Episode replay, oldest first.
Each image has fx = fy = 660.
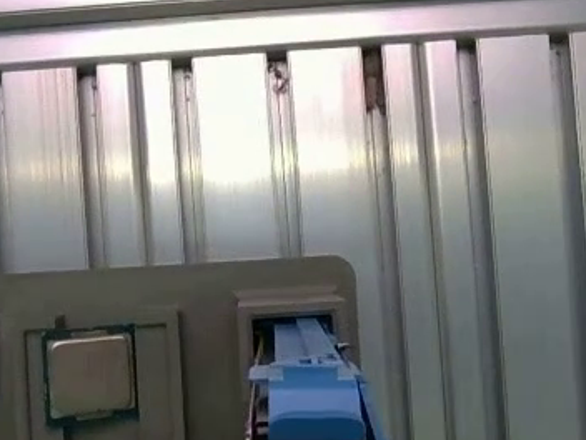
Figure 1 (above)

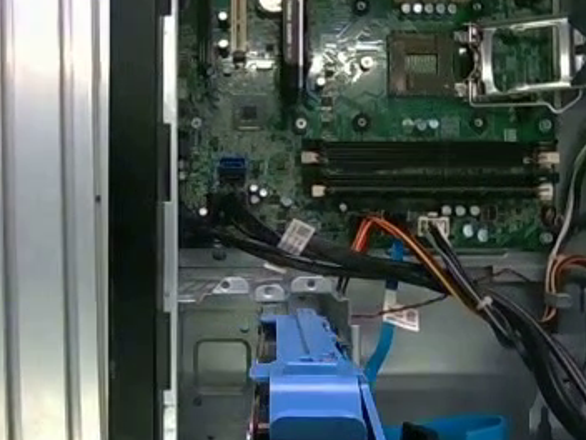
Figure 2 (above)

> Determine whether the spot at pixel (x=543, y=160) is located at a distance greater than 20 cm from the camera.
yes
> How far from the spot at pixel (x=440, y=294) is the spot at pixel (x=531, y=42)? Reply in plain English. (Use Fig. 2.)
They're about 17.5 cm apart.
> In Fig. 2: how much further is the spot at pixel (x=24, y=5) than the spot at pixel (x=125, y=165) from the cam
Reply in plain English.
17.5 cm more distance.
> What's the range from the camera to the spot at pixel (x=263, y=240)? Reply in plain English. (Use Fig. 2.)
Estimated at 36.0 cm.
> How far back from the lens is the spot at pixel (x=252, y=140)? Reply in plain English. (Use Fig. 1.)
Roughly 27.8 cm.
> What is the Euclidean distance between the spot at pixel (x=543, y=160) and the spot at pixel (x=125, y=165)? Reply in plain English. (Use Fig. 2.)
It comes to 27.0 cm.
